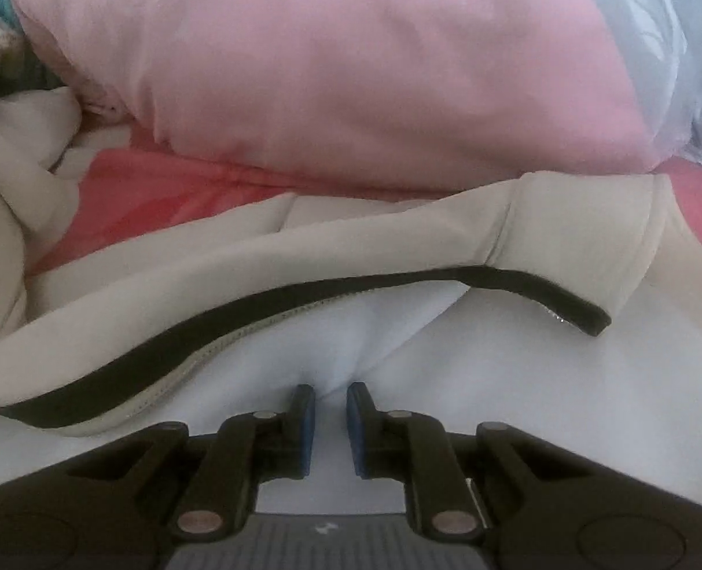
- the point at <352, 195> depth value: 17.8 centimeters
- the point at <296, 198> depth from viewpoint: 18.0 centimeters
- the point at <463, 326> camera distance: 14.3 centimeters
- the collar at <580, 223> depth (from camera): 12.9 centimeters
